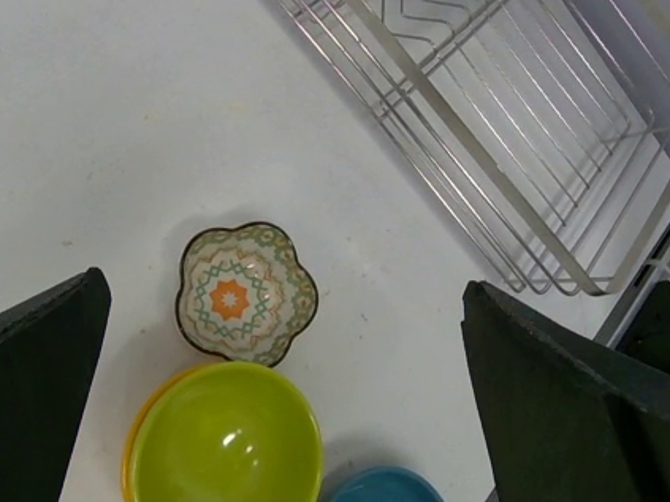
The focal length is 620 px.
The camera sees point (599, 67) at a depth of 0.697 metres.
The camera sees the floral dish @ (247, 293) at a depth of 0.440 metres.
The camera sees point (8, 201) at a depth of 0.380 metres.
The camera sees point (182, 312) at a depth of 0.392 metres.
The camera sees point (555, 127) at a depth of 0.639 metres.
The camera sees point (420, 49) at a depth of 0.573 metres.
